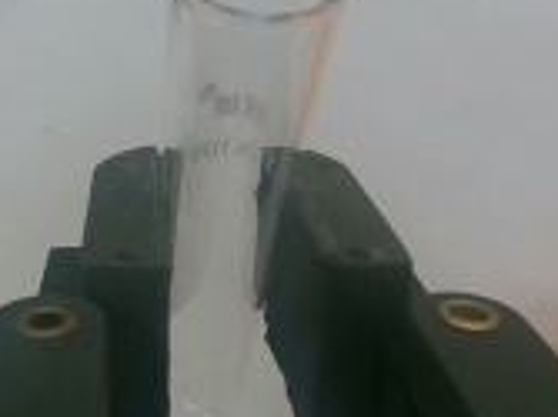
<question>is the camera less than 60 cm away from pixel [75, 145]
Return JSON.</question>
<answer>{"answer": true}</answer>
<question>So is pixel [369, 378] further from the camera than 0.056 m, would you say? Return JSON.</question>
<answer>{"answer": true}</answer>
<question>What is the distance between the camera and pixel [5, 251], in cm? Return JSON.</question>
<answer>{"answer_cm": 23.7}</answer>
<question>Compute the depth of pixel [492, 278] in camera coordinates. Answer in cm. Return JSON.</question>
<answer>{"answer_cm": 24.2}</answer>
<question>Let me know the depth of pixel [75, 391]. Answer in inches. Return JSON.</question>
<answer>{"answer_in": 2.4}</answer>
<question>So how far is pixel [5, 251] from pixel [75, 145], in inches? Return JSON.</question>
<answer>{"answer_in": 2.2}</answer>
